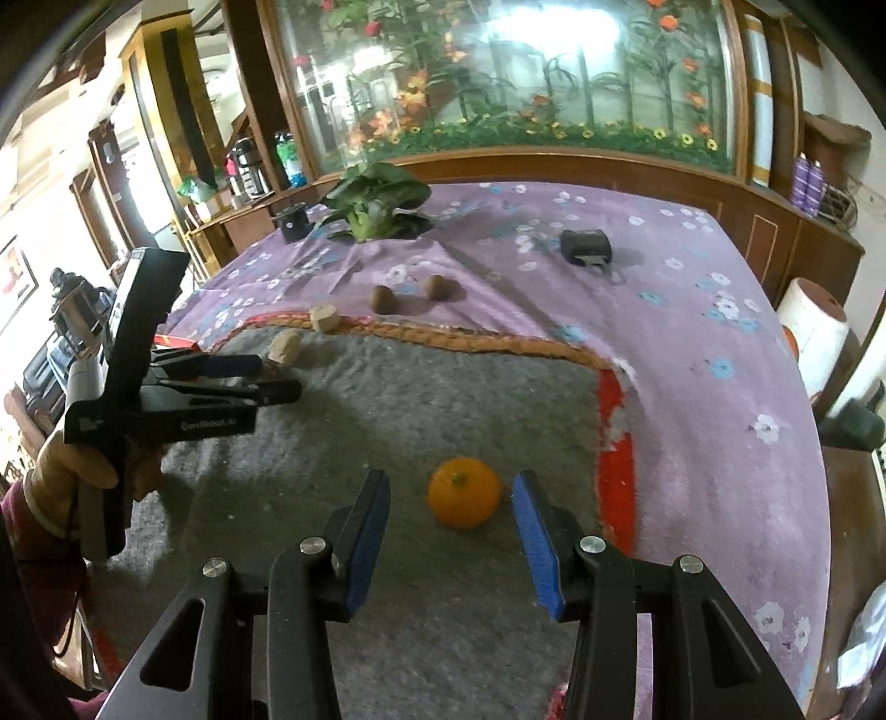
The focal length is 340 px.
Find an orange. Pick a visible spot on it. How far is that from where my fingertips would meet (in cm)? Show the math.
Where the fingertips would meet: pixel (449, 488), depth ≈ 12.9 cm
Orange: pixel (463, 488), depth ≈ 14.5 cm
Forward = object depth - fingertip depth = 14.5 - 12.9 = 1.6 cm
Right of the fingertips ≈ 0.6 cm
Down from the fingertips ≈ 0.5 cm
Total distance = sqrt(forward^2 + right^2 + down^2) = sqrt(1.6^2 + 0.6^2 + 0.5^2) = 1.8 cm
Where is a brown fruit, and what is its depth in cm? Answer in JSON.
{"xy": [382, 301], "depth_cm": 28.9}
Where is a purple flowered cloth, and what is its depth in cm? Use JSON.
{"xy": [730, 468], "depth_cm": 14.5}
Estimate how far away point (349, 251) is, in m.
0.438
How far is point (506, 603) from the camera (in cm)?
12.9
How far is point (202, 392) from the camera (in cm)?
16.8
